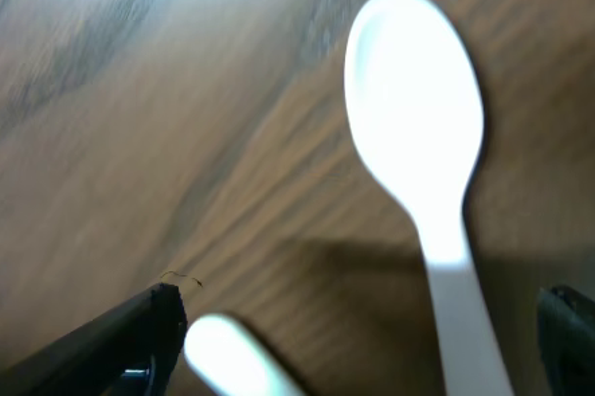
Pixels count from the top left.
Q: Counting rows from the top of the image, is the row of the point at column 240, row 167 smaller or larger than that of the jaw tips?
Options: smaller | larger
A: smaller
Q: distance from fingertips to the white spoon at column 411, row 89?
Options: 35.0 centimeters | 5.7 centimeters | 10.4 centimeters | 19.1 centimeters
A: 5.7 centimeters
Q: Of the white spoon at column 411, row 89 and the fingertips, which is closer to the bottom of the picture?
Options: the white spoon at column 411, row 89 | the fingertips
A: the fingertips
